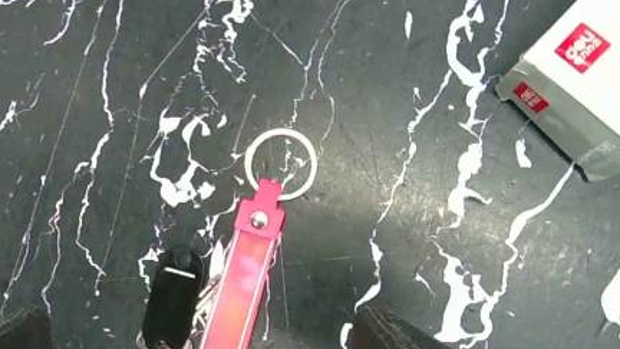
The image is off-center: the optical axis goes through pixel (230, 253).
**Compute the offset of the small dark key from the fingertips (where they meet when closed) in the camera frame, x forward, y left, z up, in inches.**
(4.0, 0.6, 0.2)

